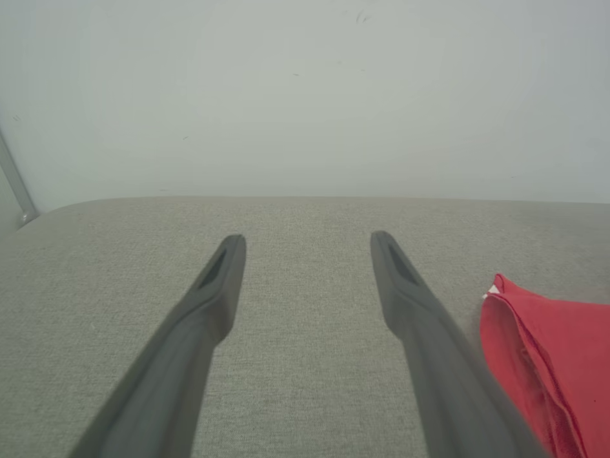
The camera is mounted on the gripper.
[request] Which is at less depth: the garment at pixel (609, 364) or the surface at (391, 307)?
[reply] surface at (391, 307)
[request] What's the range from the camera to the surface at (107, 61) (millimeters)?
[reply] 548
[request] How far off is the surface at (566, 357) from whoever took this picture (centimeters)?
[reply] 20.5
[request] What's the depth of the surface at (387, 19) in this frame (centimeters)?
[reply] 51.2
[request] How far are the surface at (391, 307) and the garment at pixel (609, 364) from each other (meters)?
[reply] 0.236
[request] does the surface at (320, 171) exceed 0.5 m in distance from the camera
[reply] Yes
